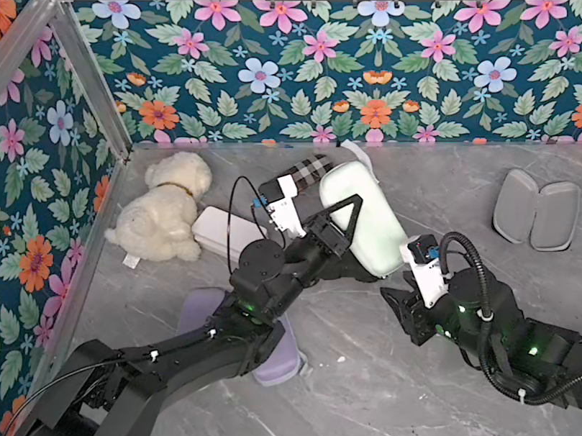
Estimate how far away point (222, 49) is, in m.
1.07
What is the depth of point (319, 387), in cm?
88.0
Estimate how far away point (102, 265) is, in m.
1.04
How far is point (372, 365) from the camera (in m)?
0.91
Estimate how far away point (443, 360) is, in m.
0.91
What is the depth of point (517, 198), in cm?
112.9
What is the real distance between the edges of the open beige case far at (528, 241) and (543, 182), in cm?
15.0
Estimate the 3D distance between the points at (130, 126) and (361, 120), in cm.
53.9
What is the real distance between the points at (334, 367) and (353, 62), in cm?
60.3
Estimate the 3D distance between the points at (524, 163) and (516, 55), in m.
0.25
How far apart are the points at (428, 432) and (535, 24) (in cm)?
77.5
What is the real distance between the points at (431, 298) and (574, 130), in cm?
74.4
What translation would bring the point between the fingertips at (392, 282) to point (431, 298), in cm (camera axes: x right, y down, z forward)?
4.4, 0.7, -9.4
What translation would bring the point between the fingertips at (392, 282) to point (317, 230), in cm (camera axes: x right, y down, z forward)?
-10.8, -8.5, -9.5
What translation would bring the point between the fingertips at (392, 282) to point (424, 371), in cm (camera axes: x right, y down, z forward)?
6.2, 16.8, 9.6
